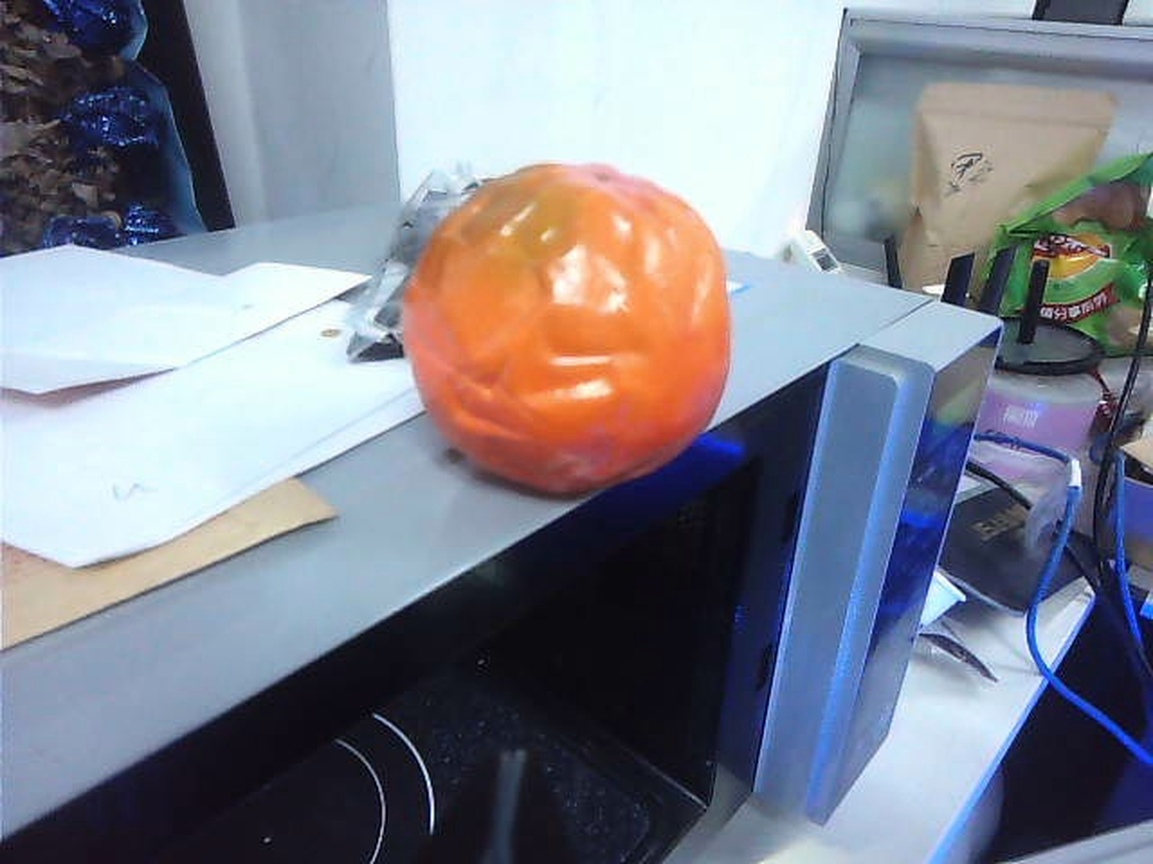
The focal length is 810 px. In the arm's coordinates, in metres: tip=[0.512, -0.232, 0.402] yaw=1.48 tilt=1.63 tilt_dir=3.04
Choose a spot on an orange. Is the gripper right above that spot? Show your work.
Orange: at (568, 324)
Where the gripper would land: below the image
Gap right in the image ≈ 0.004 m
Gap up in the image ≈ 0.088 m
Image right, in the arm's axes = (cos(yaw), sin(yaw)) = (cos(1.48), sin(1.48)) = (0.091, 0.996)
Image up, in the arm's axes = (-sin(yaw), cos(yaw)) = (-0.996, 0.091)
Move = gap right · image right + gap up · image up = 0.004 · (0.091, 0.996) + 0.088 · (-0.996, 0.091) = (-0.087, 0.012) m
Target = tip + move = (0.512, -0.232) + (-0.087, 0.012) = (0.425, -0.220) m
Distance to move = √((-0.087)² + 0.012²) = 0.088 m
Lined up (within 0.02 m)? 0.088 ≥ 0.02, so no
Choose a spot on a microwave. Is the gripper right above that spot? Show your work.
Microwave: at (453, 542)
Where the gripper would land: below the image
Gap right in the image ≈ -0.024 m
Gap up in the image ≈ 0.086 m
Image right, in the arm's axes = (cos(yaw), sin(yaw)) = (cos(1.48), sin(1.48)) = (0.091, 0.996)
Image up, in the arm's axes = (-sin(yaw), cos(yaw)) = (-0.996, 0.091)
Move = gap right · image right + gap up · image up = -0.024 · (0.091, 0.996) + 0.086 · (-0.996, 0.091) = (-0.088, -0.016) m
Target = tip + move = (0.512, -0.232) + (-0.088, -0.016) = (0.424, -0.248) m
Distance to move = √((-0.088)² + (-0.016)²) = 0.089 m
Lined up (within 0.02 m)? 0.089 ≥ 0.02, so no
